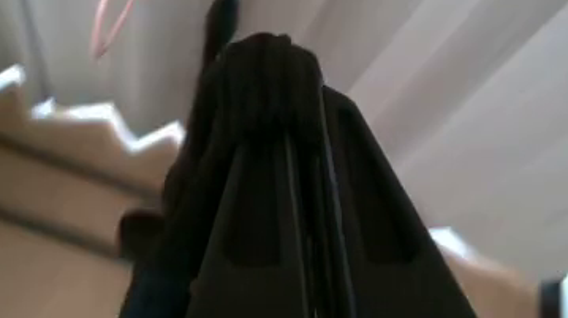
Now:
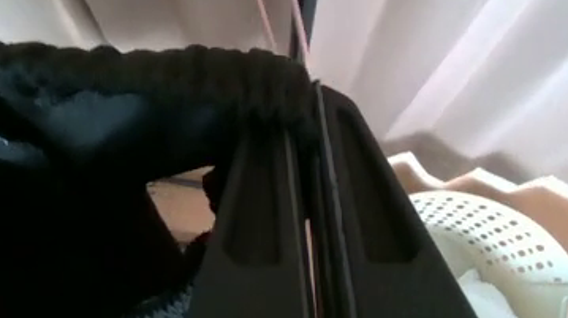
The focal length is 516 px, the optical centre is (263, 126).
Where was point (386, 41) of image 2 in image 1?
[326, 34]
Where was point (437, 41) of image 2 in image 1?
[376, 40]
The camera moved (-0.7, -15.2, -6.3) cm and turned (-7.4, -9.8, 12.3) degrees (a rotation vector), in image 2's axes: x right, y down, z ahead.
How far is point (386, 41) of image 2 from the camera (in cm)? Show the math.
In image 1: (326, 34)
Lens distortion: small
With the camera's turn undone = (326, 34) rotated by (7.4, 9.8, -12.3) degrees = (391, -63)
Parallax in y = -63 - 41 = -104 px
Pixels from centre = -63 - 126 = -189 px
Depth = (focal length × move down - pixels from centre × move ahead) / parallax = (516 × (-15.2) - (-189) × (-6.3)) / (-104) = (-7843.2 - 1190.7) / (-104) = -9033.9 / (-104) = 86.9 cm
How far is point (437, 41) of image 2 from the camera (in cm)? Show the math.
In image 1: (376, 40)
Lens distortion: small
With the camera's turn undone = (376, 40) rotated by (7.4, 9.8, -12.3) degrees = (447, -71)
Parallax in y = -71 - 41 = -112 px
Pixels from centre = -71 - 126 = -197 px
Depth = (focal length × move down - pixels from centre × move ahead) / parallax = (516 × (-15.2) - (-197) × (-6.3)) / (-112) = (-7843.2 - 1241.1) / (-112) = -9084.3 / (-112) = 81.1 cm
